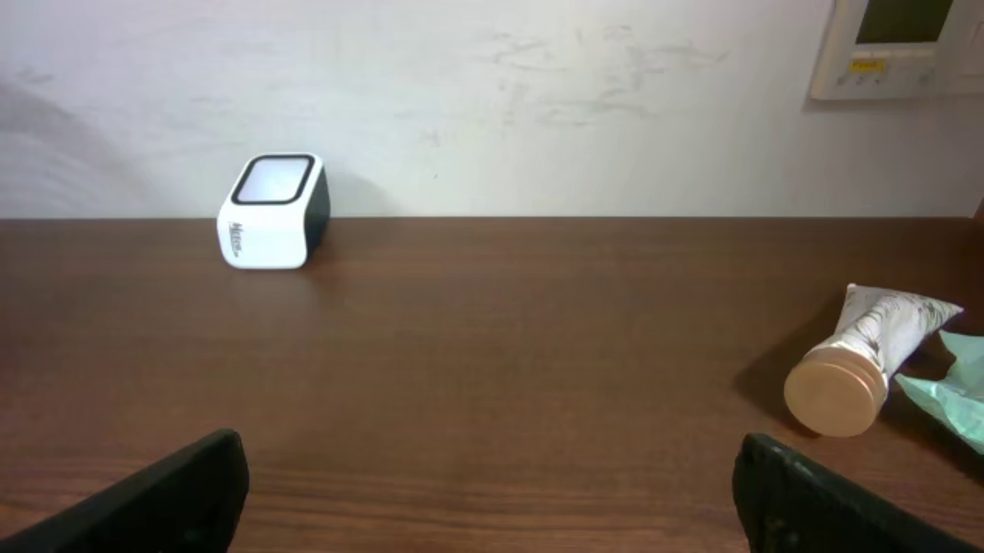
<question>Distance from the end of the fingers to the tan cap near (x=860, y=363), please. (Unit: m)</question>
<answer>0.291</answer>
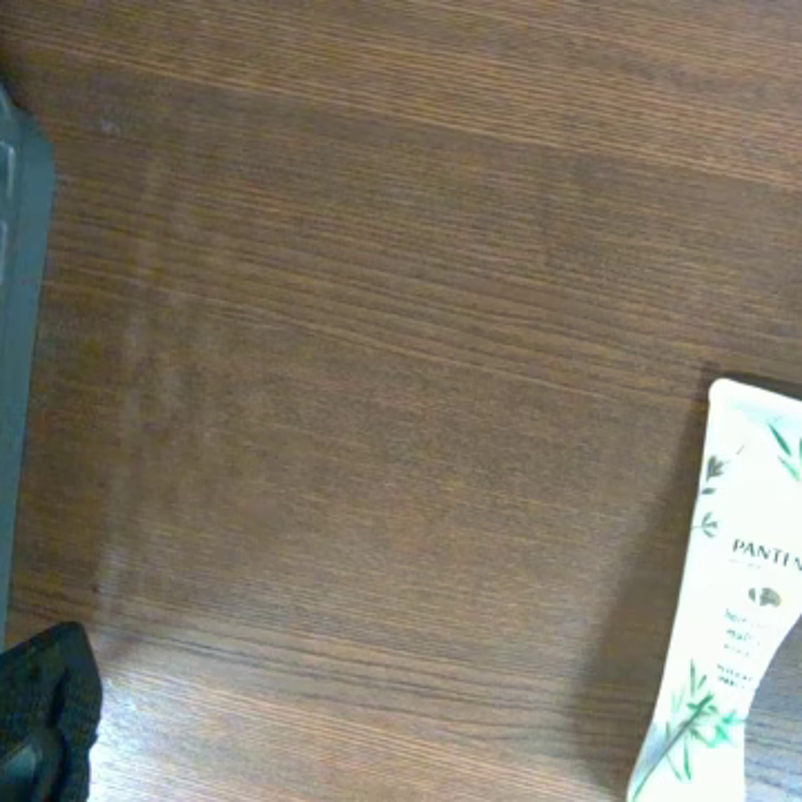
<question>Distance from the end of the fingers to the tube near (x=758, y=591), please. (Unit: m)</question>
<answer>0.233</answer>
